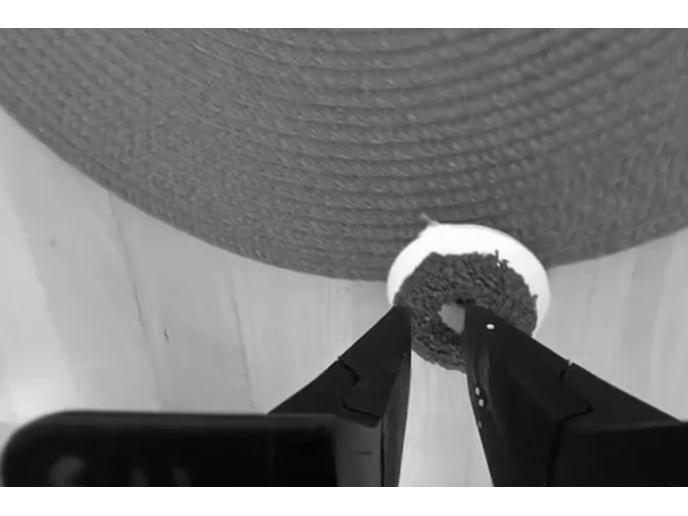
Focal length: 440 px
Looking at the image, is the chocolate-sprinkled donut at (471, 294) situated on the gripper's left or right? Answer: For the chocolate-sprinkled donut at (471, 294), it's right.
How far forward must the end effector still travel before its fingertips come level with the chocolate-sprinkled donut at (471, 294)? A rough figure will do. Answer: 0.02 metres in the pointing direction.
